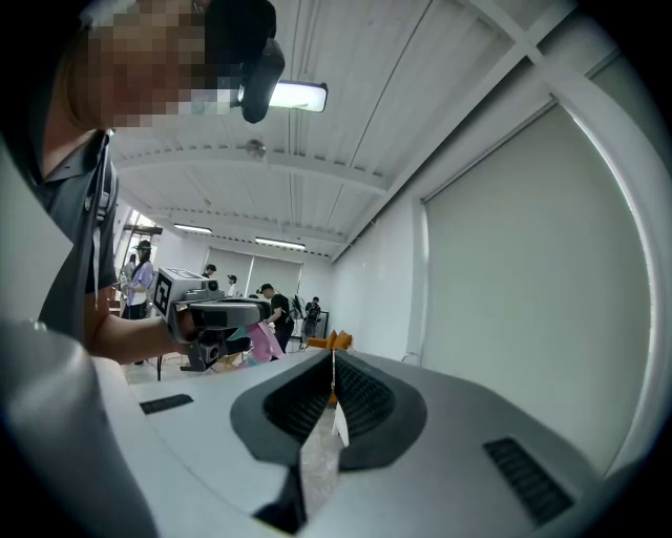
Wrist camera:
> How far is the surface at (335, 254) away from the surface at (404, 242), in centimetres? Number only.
280.2
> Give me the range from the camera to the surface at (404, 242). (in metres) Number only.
1.522
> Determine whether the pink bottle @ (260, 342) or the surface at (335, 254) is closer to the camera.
pink bottle @ (260, 342)
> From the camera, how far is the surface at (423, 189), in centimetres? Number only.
139.3
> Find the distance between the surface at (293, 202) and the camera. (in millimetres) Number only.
2408
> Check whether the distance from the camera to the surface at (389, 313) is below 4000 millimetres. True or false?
true
